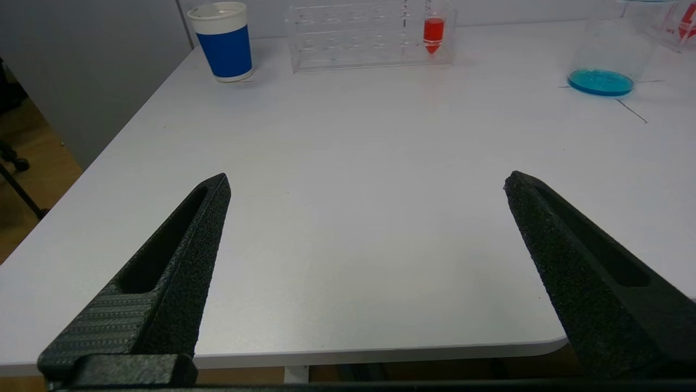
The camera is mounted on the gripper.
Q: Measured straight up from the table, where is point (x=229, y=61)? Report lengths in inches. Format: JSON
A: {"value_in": 1.2}
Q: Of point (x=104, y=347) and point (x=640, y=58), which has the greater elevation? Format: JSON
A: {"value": "point (x=104, y=347)"}
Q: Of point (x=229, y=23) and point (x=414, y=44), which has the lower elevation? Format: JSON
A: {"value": "point (x=414, y=44)"}
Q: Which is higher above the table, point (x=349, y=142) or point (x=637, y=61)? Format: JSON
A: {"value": "point (x=637, y=61)"}
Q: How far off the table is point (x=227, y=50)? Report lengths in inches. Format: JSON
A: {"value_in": 1.9}
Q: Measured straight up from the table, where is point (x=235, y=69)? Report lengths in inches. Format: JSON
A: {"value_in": 0.7}
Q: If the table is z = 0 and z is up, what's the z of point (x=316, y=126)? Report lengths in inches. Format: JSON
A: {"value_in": 0.0}
